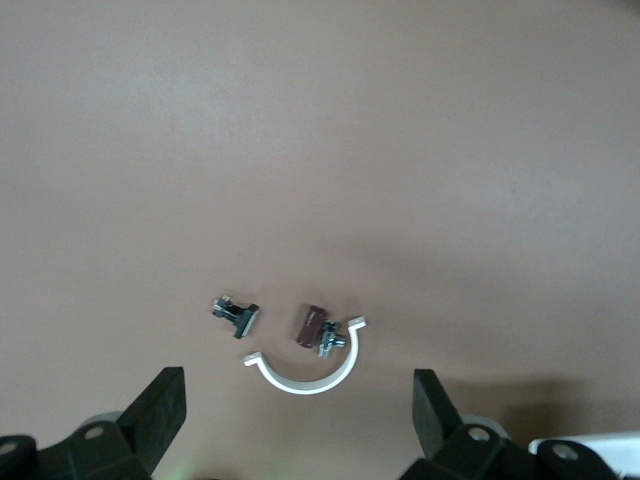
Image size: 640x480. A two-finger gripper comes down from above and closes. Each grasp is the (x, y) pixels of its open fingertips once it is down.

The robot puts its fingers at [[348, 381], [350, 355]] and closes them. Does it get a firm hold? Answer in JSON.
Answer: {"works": false, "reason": "finger_hits_object"}

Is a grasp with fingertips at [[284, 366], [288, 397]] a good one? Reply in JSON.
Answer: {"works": false, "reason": "off_balance"}

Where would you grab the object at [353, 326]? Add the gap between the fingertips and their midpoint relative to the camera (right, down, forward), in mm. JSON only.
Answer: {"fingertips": [[328, 366], [328, 392]], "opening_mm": 47, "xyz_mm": [9, 222, 633]}

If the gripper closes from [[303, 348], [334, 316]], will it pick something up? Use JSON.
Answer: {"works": true}

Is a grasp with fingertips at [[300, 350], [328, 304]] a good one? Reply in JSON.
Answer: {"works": true}

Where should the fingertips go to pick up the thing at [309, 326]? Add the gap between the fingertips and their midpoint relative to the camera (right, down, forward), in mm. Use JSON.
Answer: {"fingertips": [[293, 339], [342, 328]], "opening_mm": 80, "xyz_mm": [-8, 143, 617]}

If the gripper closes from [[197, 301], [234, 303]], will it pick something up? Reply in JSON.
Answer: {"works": false, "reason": "slips"}

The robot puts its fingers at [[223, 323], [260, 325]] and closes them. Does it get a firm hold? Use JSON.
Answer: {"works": true}

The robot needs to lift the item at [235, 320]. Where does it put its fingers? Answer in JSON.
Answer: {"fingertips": [[208, 310], [257, 323]]}

